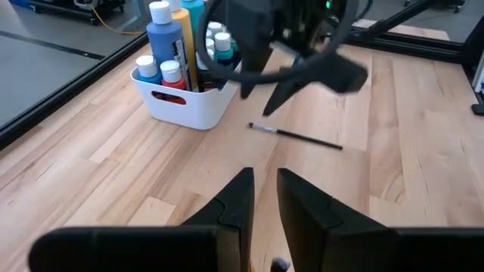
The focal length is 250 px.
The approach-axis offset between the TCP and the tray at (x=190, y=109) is 266 millimeters.
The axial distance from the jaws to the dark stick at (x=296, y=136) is 282 millimeters.
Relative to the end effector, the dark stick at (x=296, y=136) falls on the right.
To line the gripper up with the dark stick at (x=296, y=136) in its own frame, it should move 75 millimeters to the right and 79 millimeters down.
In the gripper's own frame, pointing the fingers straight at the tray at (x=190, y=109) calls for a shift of 93 millimeters to the left and 31 millimeters down.
